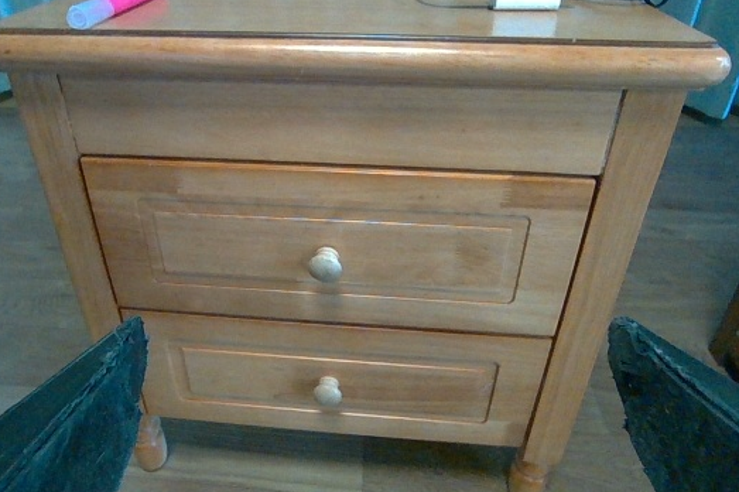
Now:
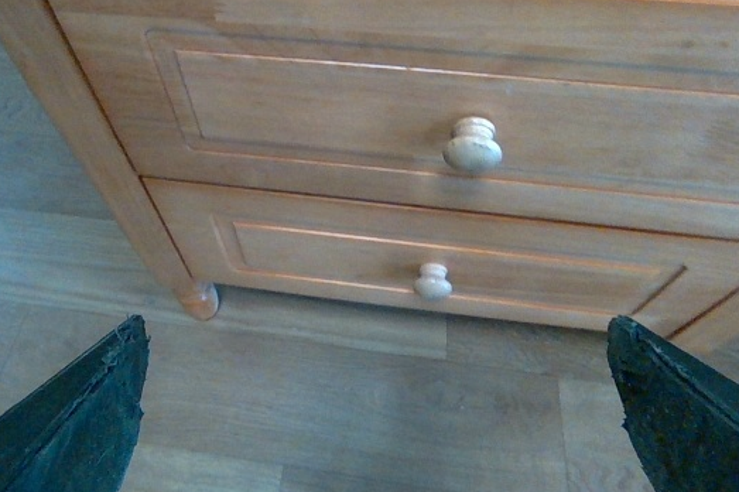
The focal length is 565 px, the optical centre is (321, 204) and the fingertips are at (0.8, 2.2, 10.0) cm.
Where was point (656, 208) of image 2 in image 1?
[453, 310]
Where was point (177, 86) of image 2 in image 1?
[152, 235]
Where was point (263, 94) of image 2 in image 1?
[203, 238]
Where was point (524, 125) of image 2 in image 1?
[355, 251]
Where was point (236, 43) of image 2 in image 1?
[188, 206]
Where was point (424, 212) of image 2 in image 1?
[311, 327]
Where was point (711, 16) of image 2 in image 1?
[425, 181]
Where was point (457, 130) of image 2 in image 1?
[315, 254]
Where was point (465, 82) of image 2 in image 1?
[316, 225]
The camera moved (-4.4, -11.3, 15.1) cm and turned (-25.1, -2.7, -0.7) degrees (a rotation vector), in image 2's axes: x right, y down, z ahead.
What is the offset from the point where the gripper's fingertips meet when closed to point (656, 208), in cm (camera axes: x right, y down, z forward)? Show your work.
Same point in image 1: (453, 310)
Lens distortion: small
Corrected for the turn = (453, 310) rotated by (25.1, 2.7, 0.7) degrees = (484, 60)
Shift in x = 484 - 656 = -172 px
Pixels from centre = 484 - 321 = 163 px
Depth = (focal length · move right - pixels from centre · move ahead) / shift = (565 · (-4.4) - 163 · 15.1) / (-172) = (-2486 - 2461.3) / (-172) = -4947.3 / (-172) = 28.8 cm
Right of the camera ≈ 17.3 cm
Down from the camera ≈ 0.2 cm
From the fingertips = (right, down, depth) - fingertips = (17.3, 0.2, 28.8) - (0.8, 2.2, 10.0) = (16.5, -2.0, 18.8) cm
If I closed now, would that point be between the fingertips? no
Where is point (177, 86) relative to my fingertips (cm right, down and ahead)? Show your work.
Same point in image 1: (152, 235)
Lens distortion: small
Corrected for the turn = (152, 235) rotated by (25.1, 2.7, 0.7) degrees = (170, -25)
Shift in y = -25 - 86 = -111 px
Pixels from centre = -25 - 204 = -229 px
Depth = (focal length · move down - pixels from centre · move ahead) / shift = (565 · (-11.3) - (-229) · 15.1) / (-111) = (-6384.5 - (-3457.9)) / (-111) = -2926.6 / (-111) = 26.4 cm
Right of the camera = (x - centre x) · depth / focal length = (177 - 321) · 26.4 / 565 = -6.7 cm
Down from the camera = (y - centre y) · depth / focal length = (86 - 204) · 26.4 / 565 = -5.5 cm
From the fingertips = (right, down, depth) - fingertips = (-6.7, -5.5, 26.4) - (0.8, 2.2, 10.0) = (-7.5, -7.7, 16.4) cm
If I closed now, would that point be between the fingertips? no
